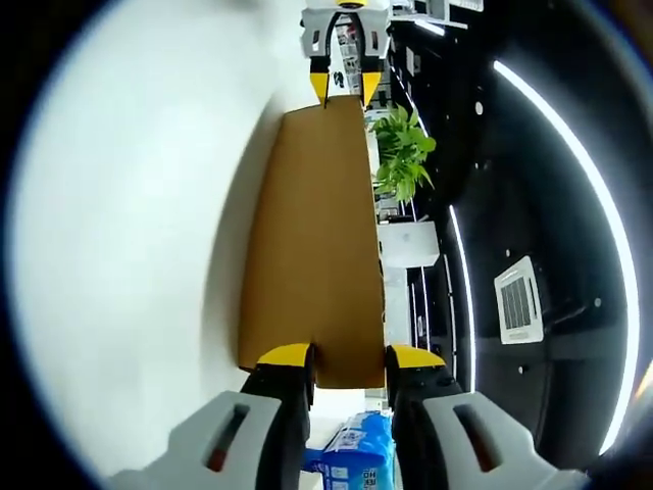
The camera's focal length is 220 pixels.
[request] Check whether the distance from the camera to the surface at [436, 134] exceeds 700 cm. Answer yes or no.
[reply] No.
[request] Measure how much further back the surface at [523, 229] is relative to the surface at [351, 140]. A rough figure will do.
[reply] 168 cm.
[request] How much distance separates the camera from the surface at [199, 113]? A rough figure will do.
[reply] 10 cm.
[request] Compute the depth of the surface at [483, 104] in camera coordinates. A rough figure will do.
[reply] 206 cm.
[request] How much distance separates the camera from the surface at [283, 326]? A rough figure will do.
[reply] 12 cm.
